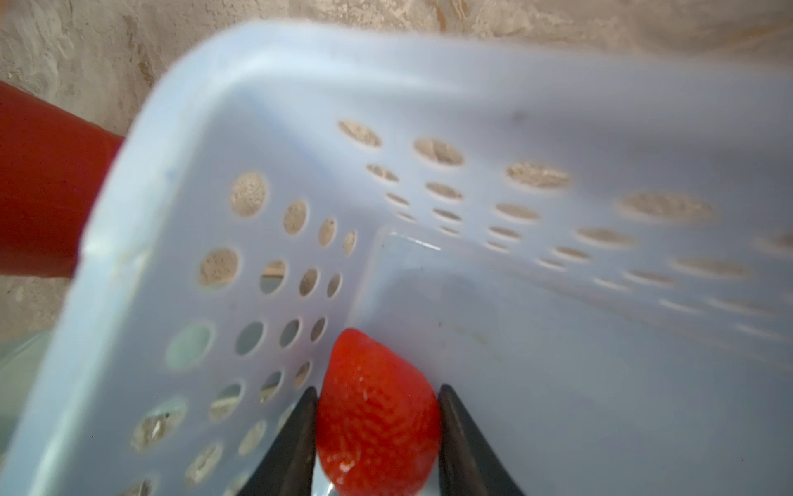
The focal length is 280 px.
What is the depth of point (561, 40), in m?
0.109
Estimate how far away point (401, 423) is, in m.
0.075
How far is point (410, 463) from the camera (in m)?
0.074
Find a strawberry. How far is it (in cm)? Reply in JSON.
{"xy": [378, 412], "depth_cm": 7.5}
